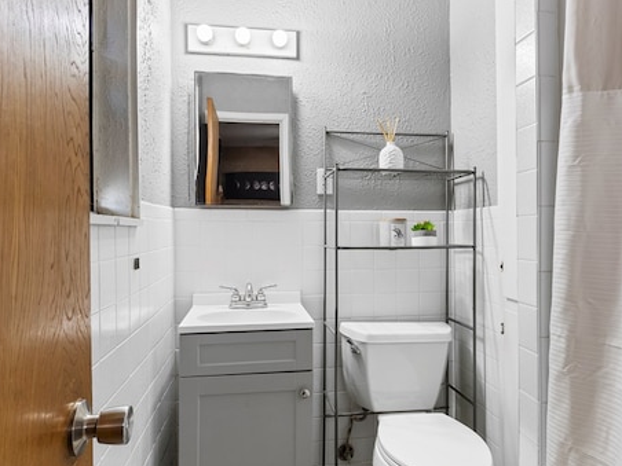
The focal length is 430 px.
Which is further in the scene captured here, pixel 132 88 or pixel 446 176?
pixel 446 176

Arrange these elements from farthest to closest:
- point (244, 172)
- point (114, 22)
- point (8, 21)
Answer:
point (244, 172) > point (114, 22) > point (8, 21)

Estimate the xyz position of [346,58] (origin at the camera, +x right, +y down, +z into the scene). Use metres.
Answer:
(0.18, -0.89, 2.19)

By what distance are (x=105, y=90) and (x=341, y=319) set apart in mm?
1513

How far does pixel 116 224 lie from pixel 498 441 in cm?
168

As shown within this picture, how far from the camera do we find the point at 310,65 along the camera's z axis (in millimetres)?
2160

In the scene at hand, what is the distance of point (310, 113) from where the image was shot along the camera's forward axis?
216 cm

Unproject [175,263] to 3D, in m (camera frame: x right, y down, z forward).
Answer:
(-0.64, 0.14, 2.05)

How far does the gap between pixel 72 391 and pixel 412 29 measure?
7.47ft

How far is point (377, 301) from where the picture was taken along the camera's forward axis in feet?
7.07

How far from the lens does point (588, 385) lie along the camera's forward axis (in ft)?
2.63

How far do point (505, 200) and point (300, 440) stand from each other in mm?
1243

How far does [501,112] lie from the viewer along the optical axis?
5.68ft

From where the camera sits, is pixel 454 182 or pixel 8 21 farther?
pixel 454 182

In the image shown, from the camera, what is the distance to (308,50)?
7.09ft

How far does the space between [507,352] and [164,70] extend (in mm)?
1813

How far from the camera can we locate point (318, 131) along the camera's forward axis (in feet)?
7.11

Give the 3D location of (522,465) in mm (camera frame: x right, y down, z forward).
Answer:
(498, 548, 1024)

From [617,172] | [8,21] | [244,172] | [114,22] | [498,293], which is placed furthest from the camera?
[244,172]

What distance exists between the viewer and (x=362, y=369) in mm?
1873

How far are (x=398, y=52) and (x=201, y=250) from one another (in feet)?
4.66

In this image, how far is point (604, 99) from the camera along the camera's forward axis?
2.53 feet

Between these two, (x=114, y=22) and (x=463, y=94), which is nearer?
(x=114, y=22)
